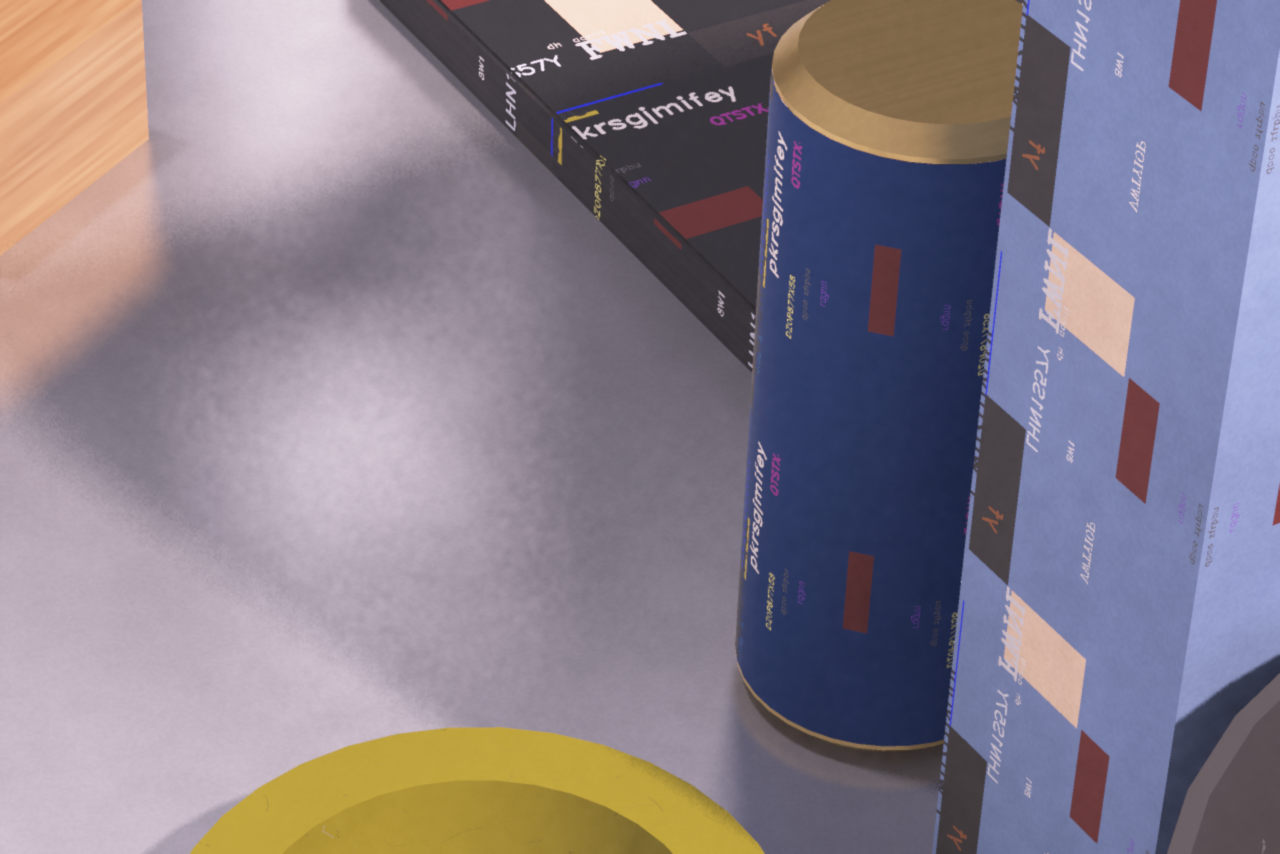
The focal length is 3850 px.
**please estimate depth for the can at pixel (871, 360)
Roughly is fine. Answer in a sentence.**
The can at pixel (871, 360) sits 0.64 meters from the camera.

**How far is pixel (802, 714) from me, looking through this camera? Roughly is fine. Answer in a sentence.**
Seen from the camera, pixel (802, 714) lies at a depth of 0.69 meters.

**What depth would a depth sensor at the camera report for pixel (1212, 677)? Roughly is fine. Answer in a sentence.**
Relative to the camera, pixel (1212, 677) sits at a depth of 0.55 meters.

**Let me know the depth of pixel (1152, 547). Roughly is fine. Answer in a sentence.**
From the viewpoint of this photo, pixel (1152, 547) is 0.55 meters away.

**Find the distance between pixel (1212, 677) and the can at pixel (871, 360). Roughly is fine. Answer in a sentence.**
The can at pixel (871, 360) lies at a distance from pixel (1212, 677) of about 0.11 meters.

